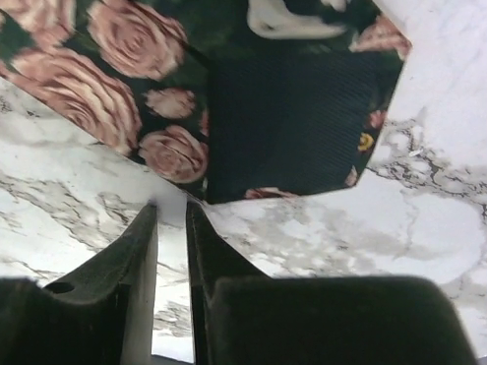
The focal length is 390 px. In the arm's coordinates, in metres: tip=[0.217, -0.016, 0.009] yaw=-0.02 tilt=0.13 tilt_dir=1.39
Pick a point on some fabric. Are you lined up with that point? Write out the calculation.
Fabric: at (216, 49)
Going straight down, the gripper lands at: (173, 209)
Gap right in the picture ≈ 0.013 m
Gap up in the picture ≈ 0.069 m
Picture right, in the arm's axes = (cos(yaw), sin(yaw)) = (cos(-0.02), sin(-0.02)) = (1.000, -0.020)
Picture up, in the arm's axes = (-sin(yaw), cos(yaw)) = (0.020, 1.000)
Move = gap right * picture right + gap up * picture up = 0.013 * (1.000, -0.020) + 0.069 * (0.020, 1.000) = (0.014, 0.069) m
Target = tip + move = (0.217, -0.016) + (0.014, 0.069) = (0.231, 0.053) m
Length of the move = sqrt(0.014^2 + 0.069^2) = 0.070 m
Lined up (within 0.02 m)? 0.070 >= 0.02, so no
